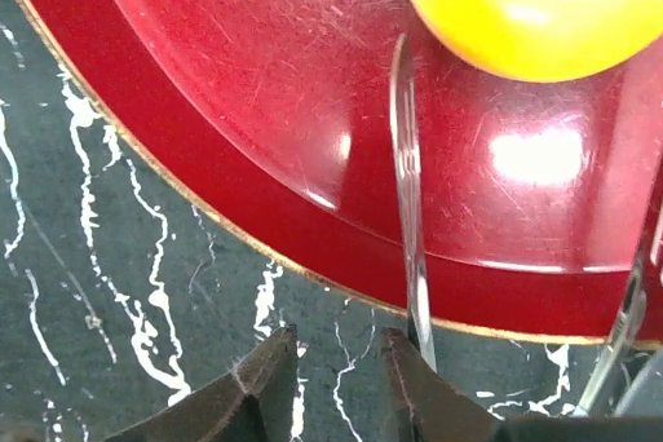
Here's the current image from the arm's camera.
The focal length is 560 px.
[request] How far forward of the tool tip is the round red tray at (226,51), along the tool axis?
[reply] 68 millimetres.
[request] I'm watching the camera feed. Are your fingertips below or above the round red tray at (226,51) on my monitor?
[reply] Below.
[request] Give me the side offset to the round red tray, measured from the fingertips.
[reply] Left 30 millimetres.
